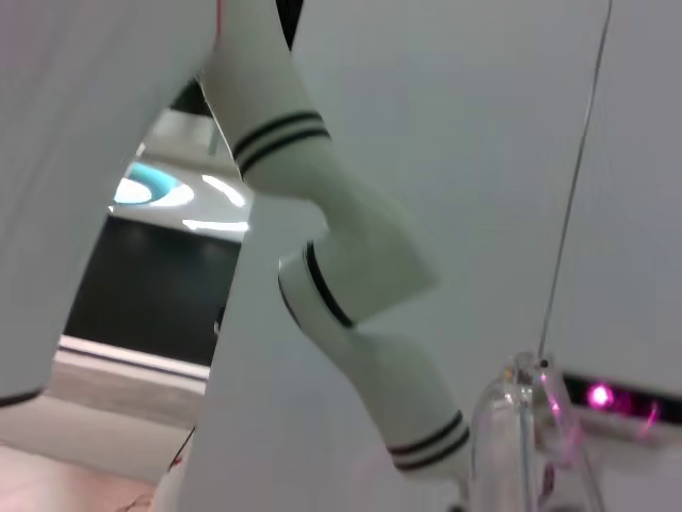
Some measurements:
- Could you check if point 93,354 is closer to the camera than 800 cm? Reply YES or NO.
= YES
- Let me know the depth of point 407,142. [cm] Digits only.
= 80.4
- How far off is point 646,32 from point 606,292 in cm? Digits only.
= 32.4
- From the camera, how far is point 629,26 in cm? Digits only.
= 79.5
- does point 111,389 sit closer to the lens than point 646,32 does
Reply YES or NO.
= NO
